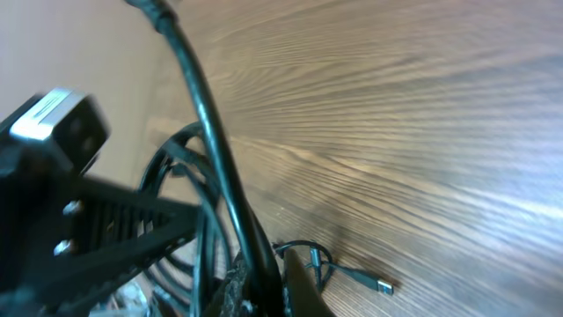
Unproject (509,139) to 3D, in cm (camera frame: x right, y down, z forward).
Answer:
(18.2, -1.4, 22.3)

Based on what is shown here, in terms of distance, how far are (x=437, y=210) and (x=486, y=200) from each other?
3.8cm

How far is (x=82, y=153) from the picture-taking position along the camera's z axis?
18.9cm

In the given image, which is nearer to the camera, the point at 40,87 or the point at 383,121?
the point at 383,121

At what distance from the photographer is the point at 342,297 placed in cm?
29.9

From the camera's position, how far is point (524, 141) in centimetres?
21.6

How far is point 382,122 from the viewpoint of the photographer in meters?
0.307

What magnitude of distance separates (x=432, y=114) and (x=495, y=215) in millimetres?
102

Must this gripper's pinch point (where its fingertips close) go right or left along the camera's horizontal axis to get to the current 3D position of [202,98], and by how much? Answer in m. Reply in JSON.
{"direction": "left", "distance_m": 0.023}

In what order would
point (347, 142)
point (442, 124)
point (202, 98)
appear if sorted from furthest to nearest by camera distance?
point (347, 142), point (442, 124), point (202, 98)

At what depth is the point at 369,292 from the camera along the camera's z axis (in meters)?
0.279

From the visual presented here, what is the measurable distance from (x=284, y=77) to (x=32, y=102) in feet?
1.072

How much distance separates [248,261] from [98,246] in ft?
0.347

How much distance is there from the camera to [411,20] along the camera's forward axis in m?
0.306

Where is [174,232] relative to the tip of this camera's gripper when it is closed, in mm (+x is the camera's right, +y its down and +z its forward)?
(-55, 5, 57)

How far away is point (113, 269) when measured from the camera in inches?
5.36

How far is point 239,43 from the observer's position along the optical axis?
1.874 ft

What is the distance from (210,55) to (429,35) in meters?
0.495

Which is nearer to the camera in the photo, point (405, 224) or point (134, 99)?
point (405, 224)

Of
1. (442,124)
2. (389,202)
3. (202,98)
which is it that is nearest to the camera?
(202,98)

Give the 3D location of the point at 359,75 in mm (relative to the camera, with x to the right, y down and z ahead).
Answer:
(96, -98, 341)

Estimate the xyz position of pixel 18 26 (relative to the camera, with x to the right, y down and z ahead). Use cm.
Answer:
(-64.8, -32.3, 70.4)

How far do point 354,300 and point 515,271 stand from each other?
14.1 cm

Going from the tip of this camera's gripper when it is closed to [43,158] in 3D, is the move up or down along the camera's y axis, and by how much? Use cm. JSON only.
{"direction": "up", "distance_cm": 3.4}

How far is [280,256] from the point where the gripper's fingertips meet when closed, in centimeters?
29.2

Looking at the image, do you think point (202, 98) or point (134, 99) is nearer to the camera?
point (202, 98)

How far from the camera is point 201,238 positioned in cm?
15.4
